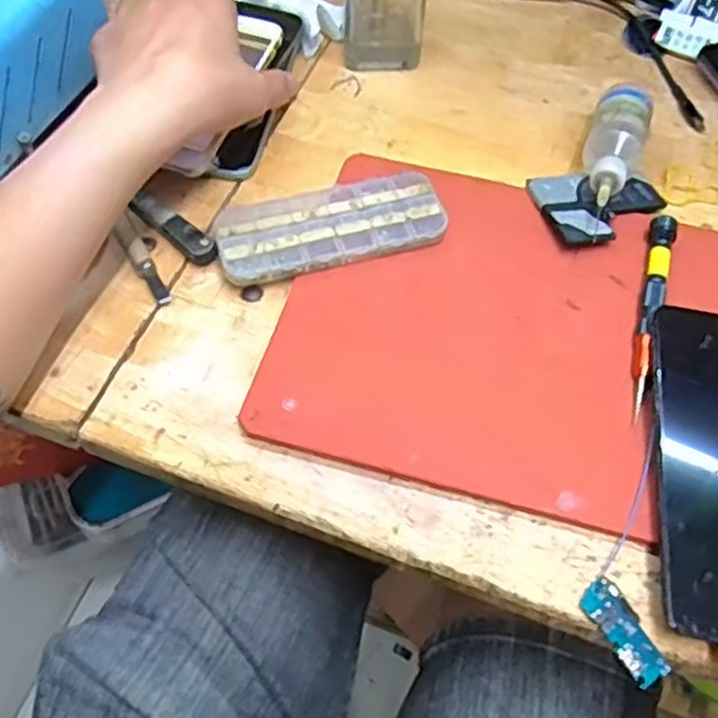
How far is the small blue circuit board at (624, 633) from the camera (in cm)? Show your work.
Edge pixels: (590, 583), (657, 683)
True size parallel to the image plane: about 5.1 cm
Apparent size = sqrt((657 - 590)^2 + (683 - 583)^2) = 120 px
Focal length: about 740 px
Distance = focal length * true size / apparent size = 740 * 5.1 / 120 = 31.4 cm
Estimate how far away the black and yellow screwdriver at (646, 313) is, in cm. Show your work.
Edge pixels: (669, 215), (634, 416)
True size parallel to the image plane: about 10.7 cm
Apparent size = sqrt((669 - 634)^2 + (416 - 215)^2) = 204 px
Distance = focal length * true size / apparent size = 740 * 10.7 / 204 = 38.8 cm
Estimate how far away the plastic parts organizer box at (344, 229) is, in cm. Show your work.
Edge pixels: (218, 253), (441, 203)
True size parallel to the image plane: about 12.9 cm
Apparent size = sqrt((441 - 218)^2 + (253 - 203)^2) = 229 px
Distance = focal length * true size / apparent size = 740 * 12.9 / 229 = 41.7 cm
